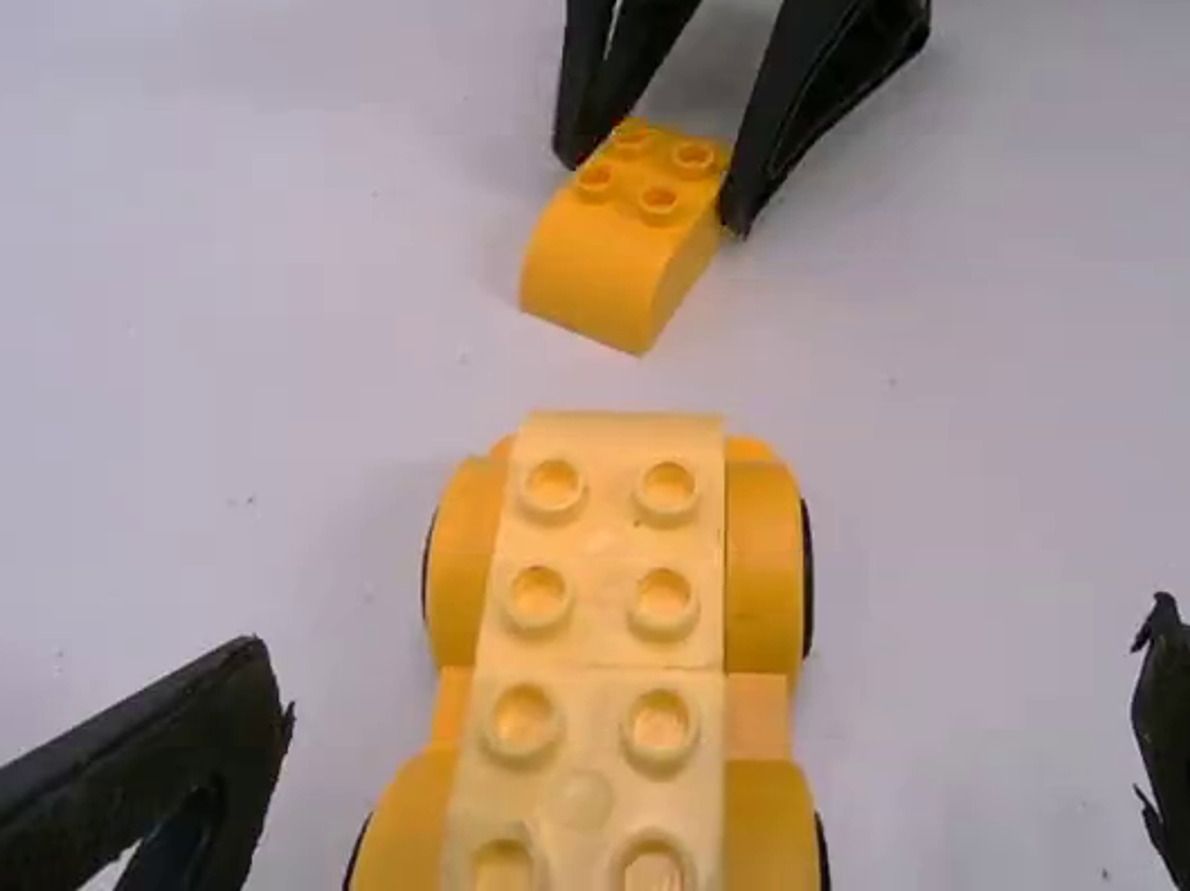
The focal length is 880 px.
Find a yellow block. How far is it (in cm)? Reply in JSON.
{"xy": [621, 244], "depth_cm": 18.6}
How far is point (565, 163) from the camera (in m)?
0.210
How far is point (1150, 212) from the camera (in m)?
0.223
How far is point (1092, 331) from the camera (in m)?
0.198
